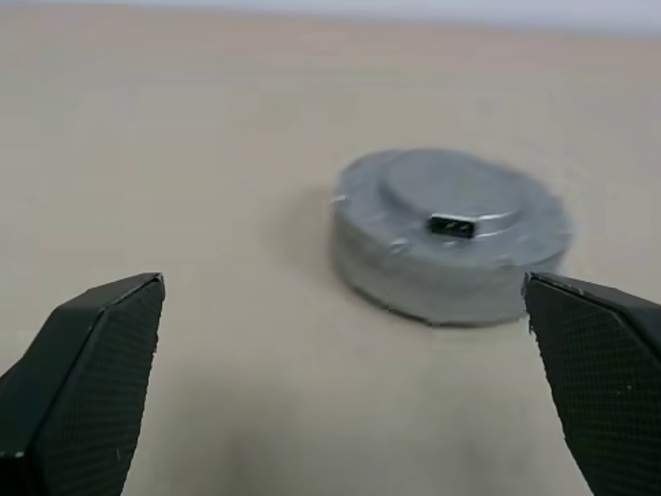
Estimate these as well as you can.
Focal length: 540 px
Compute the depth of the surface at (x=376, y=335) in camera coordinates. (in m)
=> 0.167 metres.
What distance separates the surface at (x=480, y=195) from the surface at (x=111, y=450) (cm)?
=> Roughly 14.2 centimetres.
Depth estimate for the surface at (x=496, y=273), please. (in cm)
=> Somewhere near 16.2 centimetres.
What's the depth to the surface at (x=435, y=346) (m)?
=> Roughly 0.161 metres from the viewpoint.
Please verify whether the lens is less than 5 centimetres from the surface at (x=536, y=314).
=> no
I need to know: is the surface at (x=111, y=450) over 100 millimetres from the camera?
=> no
